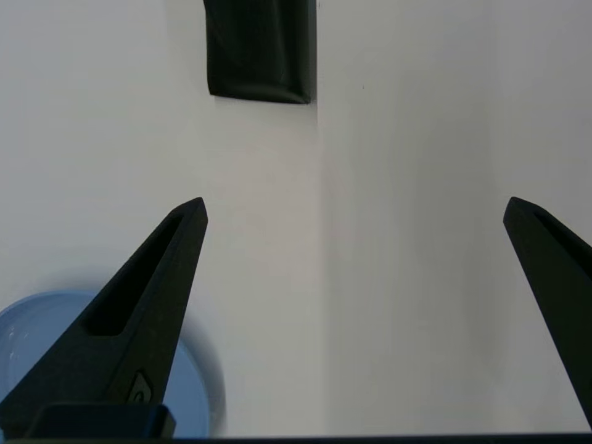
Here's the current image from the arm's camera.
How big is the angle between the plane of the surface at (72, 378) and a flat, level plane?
67 degrees
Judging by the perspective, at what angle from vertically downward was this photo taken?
14 degrees
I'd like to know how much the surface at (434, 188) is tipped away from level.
0 degrees
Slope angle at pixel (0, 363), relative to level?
37 degrees
